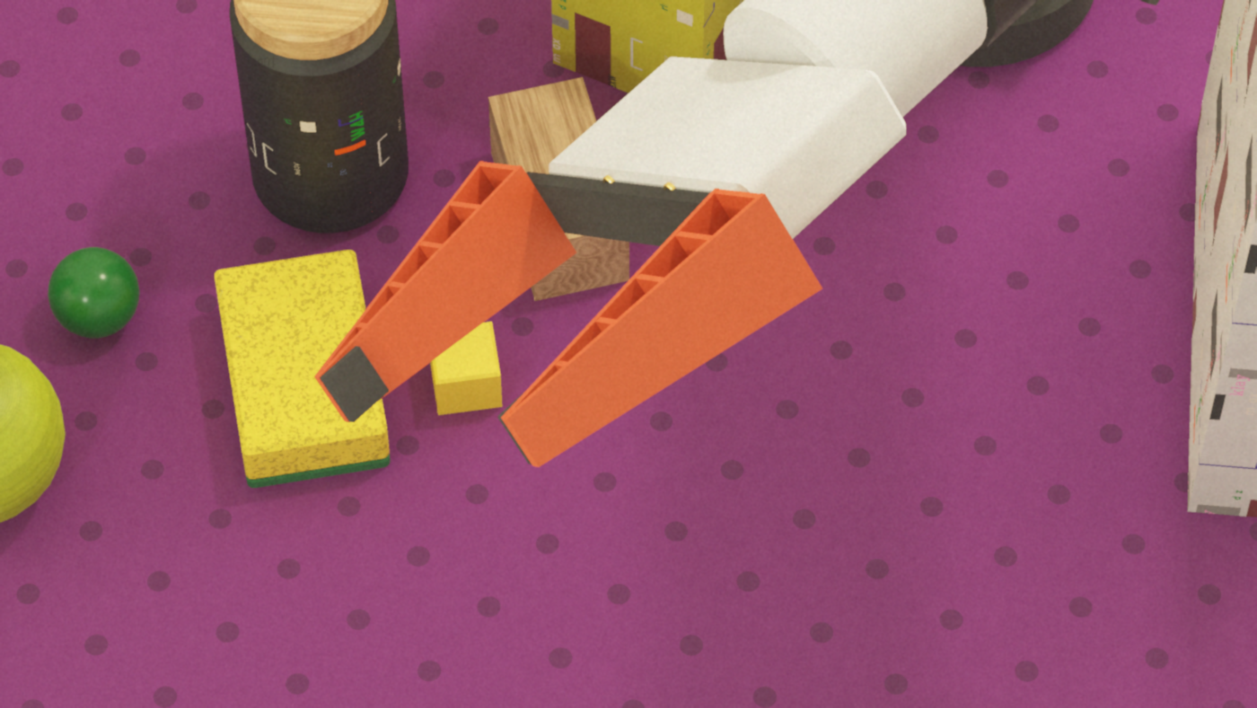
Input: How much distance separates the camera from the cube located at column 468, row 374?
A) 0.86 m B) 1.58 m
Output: B
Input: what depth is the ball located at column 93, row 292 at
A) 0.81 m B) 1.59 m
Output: B
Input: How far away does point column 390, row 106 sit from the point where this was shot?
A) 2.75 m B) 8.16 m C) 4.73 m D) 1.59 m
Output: D
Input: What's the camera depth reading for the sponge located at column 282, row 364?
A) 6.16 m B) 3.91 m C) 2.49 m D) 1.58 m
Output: D
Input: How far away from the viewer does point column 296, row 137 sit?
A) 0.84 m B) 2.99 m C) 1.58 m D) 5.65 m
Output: C
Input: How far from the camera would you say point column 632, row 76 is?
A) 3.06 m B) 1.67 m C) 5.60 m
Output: B
